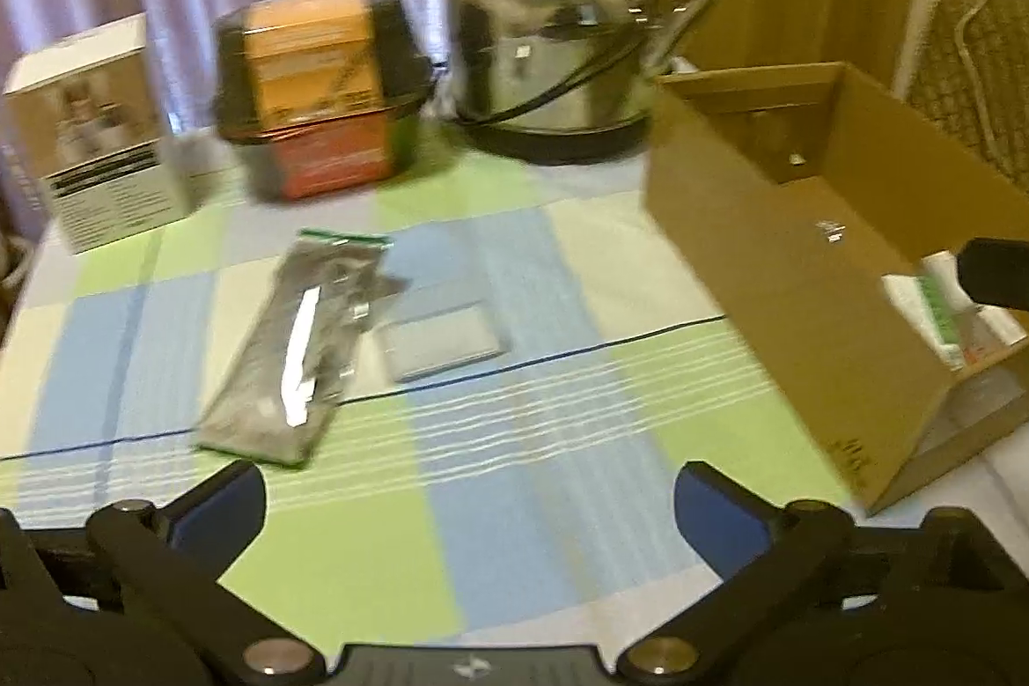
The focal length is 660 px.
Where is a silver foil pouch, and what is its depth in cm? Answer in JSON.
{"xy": [290, 372], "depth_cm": 40.4}
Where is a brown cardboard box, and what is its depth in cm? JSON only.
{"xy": [838, 134], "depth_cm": 55.0}
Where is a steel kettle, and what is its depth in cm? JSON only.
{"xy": [564, 34], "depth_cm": 54.9}
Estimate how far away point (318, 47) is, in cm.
50.1
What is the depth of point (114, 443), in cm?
41.1
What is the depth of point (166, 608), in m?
0.066
